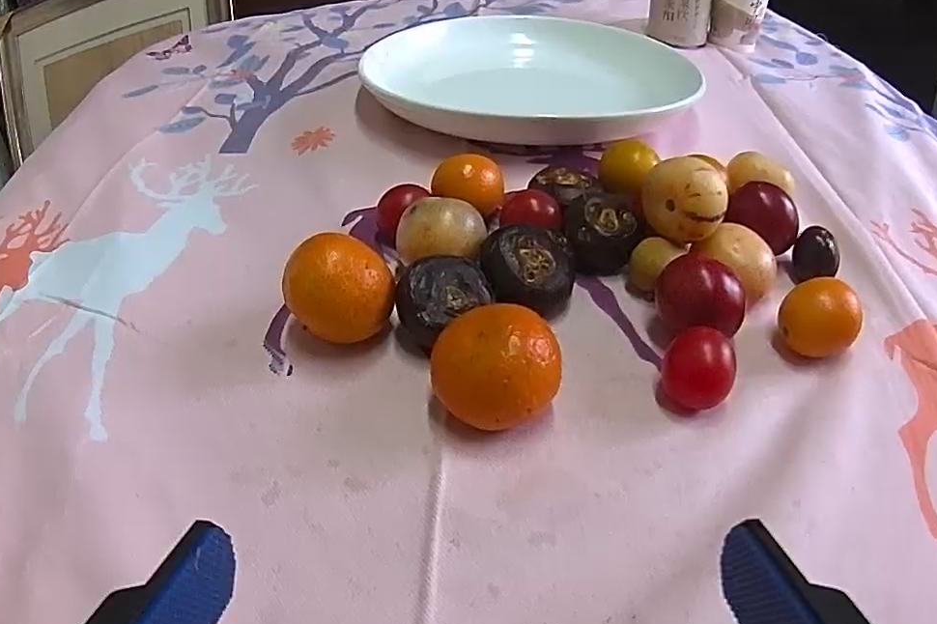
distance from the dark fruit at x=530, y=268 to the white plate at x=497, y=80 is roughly 26.5 centimeters
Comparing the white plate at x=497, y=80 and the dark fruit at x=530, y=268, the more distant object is the white plate.
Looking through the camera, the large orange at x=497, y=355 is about 19.7 centimeters away.
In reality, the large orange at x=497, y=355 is 4.5 centimeters wide.
